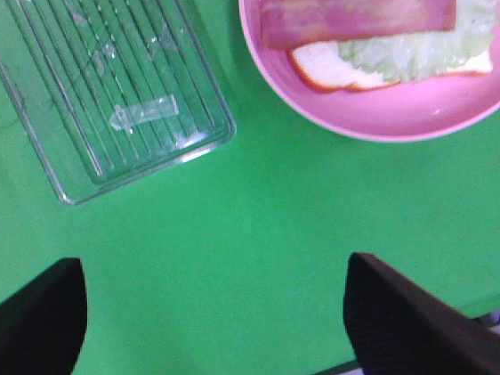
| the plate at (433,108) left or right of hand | right |
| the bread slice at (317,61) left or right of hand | right |
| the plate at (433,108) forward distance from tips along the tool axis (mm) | 209 |
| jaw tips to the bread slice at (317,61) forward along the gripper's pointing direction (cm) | 21.3 |
